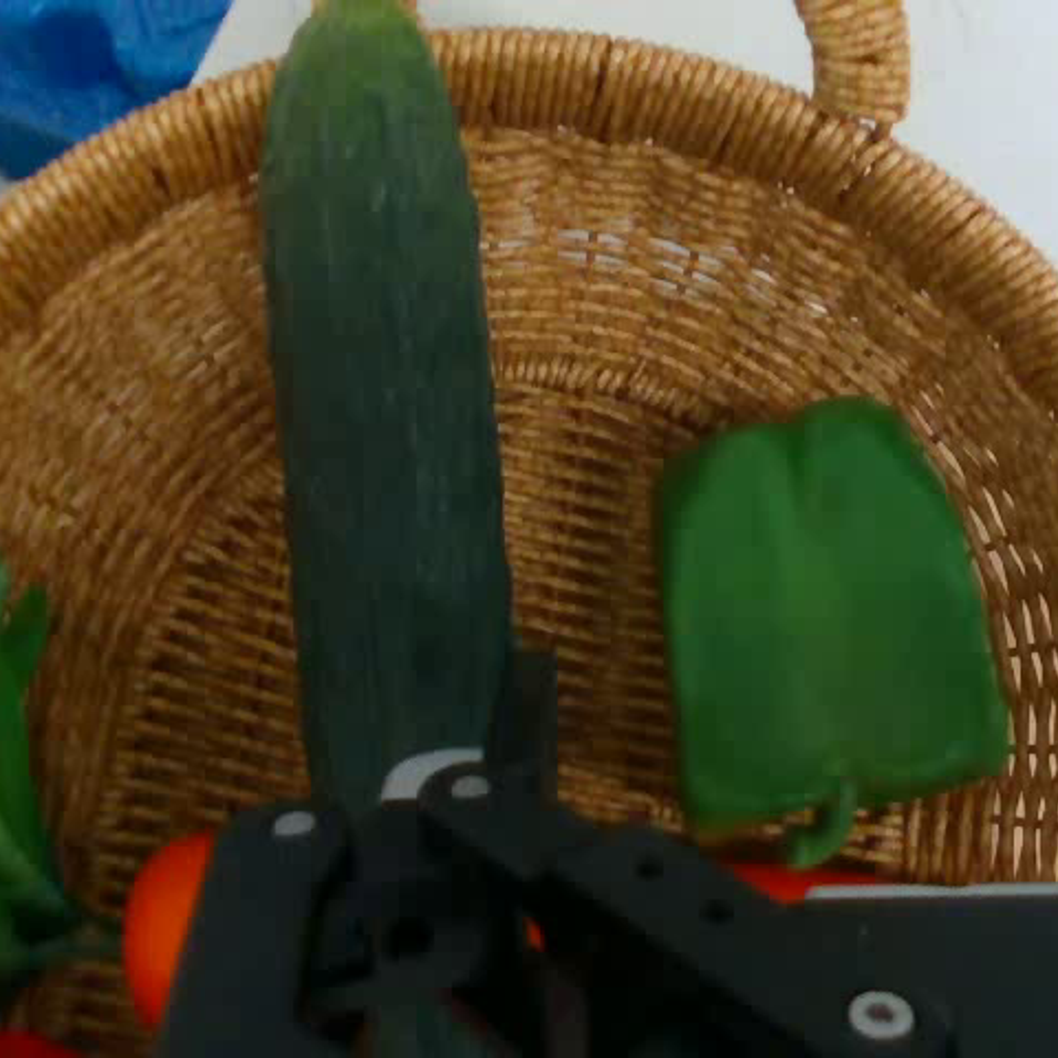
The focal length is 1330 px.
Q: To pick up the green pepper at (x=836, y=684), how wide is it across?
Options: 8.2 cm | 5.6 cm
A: 5.6 cm
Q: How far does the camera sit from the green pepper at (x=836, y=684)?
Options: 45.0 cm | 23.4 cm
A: 23.4 cm
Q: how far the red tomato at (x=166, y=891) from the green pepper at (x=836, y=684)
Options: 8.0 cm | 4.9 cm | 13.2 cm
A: 13.2 cm
